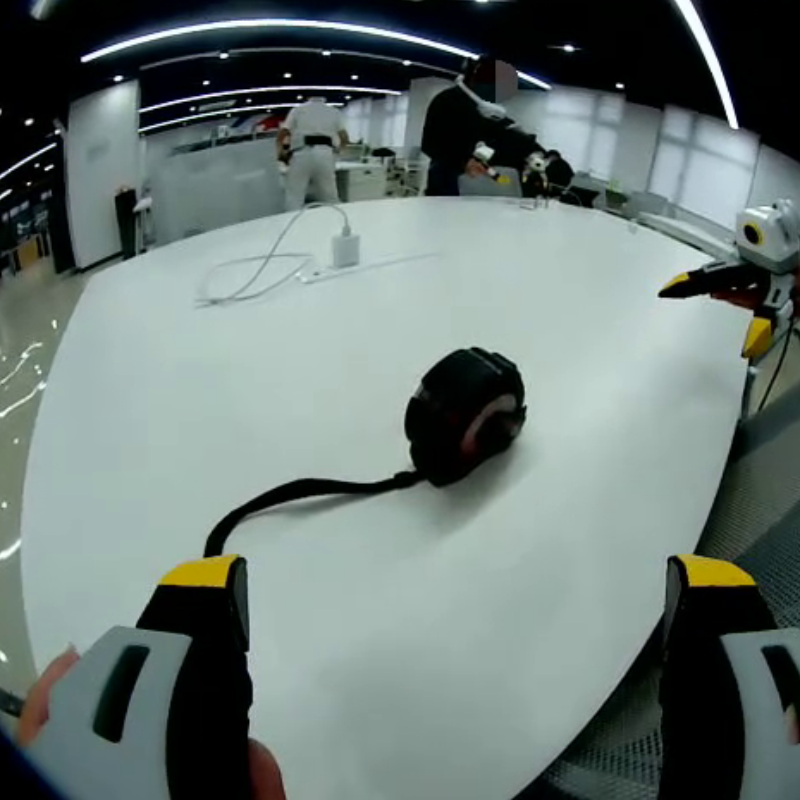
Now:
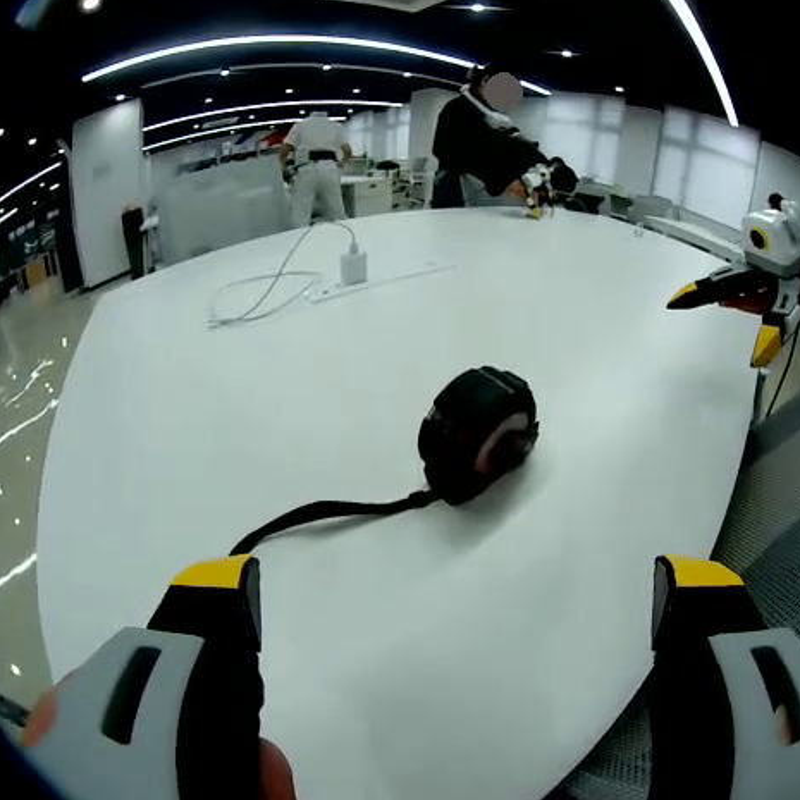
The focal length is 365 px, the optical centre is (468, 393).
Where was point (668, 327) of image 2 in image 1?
[659, 317]
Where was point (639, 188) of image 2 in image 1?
[635, 184]
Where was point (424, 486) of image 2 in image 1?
[409, 466]
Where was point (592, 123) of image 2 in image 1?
[591, 118]
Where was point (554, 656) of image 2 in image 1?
[539, 643]
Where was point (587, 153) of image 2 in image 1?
[584, 148]
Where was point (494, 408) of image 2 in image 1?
[482, 389]
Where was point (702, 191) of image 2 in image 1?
[699, 191]
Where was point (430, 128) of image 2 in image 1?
[423, 116]
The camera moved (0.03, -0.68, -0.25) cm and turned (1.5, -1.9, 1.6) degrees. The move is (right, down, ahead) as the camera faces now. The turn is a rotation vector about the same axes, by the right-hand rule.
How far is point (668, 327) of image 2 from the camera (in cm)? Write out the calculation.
Same point in image 1: (659, 317)
Lens distortion: too large to triangulate
Estimated depth: about 56.2 cm
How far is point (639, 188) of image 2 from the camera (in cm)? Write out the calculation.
Same point in image 1: (635, 184)
Lens distortion: too large to triangulate
Estimated depth: about 451.8 cm
